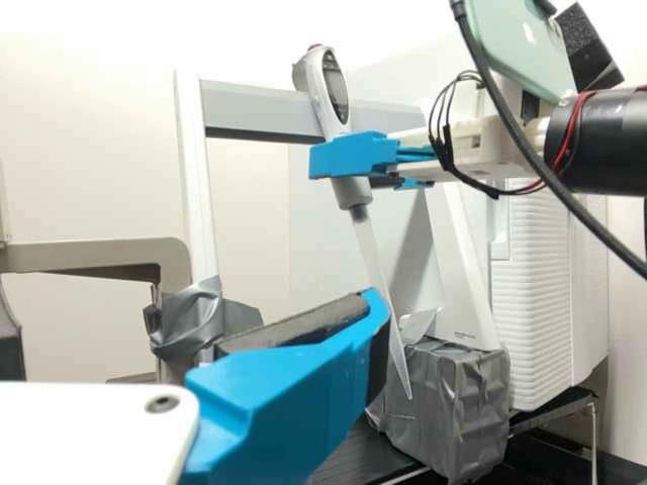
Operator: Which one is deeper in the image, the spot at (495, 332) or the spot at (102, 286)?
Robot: spot at (102, 286)
